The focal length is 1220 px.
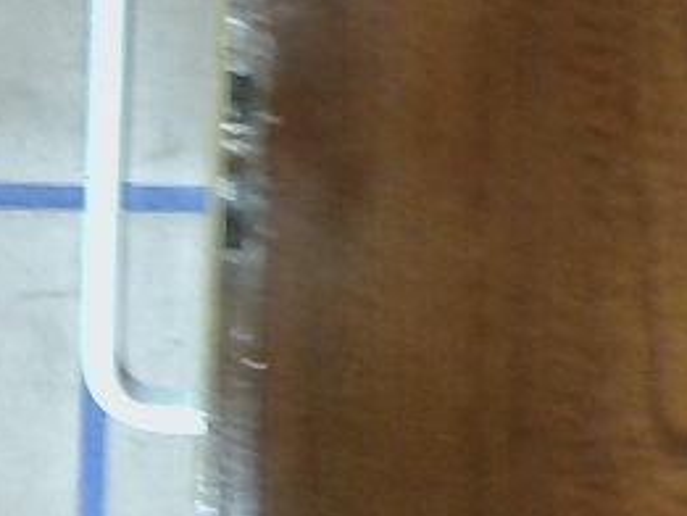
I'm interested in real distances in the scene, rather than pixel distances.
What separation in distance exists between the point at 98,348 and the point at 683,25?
0.999 feet

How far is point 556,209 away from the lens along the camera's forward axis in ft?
0.871

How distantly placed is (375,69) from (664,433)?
0.353 ft

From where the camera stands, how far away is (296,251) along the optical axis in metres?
0.265

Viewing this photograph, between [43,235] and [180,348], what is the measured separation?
7.0 centimetres

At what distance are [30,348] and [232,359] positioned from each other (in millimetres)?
241

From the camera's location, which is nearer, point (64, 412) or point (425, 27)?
point (425, 27)

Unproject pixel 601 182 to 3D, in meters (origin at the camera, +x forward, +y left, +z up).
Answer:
(0.264, -0.056, 0.016)

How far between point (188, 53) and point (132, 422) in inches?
5.91

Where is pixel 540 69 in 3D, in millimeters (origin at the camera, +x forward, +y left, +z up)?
(256, -42, 40)

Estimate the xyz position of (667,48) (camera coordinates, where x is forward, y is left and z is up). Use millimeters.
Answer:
(256, -70, 45)

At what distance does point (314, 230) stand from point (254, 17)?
0.047 meters

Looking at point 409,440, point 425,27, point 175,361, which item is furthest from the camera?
point 175,361

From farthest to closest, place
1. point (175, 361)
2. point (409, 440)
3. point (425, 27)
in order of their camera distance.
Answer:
point (175, 361), point (409, 440), point (425, 27)

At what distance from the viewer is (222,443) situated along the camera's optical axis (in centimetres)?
28.0

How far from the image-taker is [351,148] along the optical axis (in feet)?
0.850

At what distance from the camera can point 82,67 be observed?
0.463m

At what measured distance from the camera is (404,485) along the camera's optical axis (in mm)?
282

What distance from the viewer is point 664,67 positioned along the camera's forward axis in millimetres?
258

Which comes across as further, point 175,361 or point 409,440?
point 175,361

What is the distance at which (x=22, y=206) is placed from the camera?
0.476m

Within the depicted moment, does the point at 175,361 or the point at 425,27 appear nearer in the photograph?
the point at 425,27

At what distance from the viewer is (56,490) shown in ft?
1.673
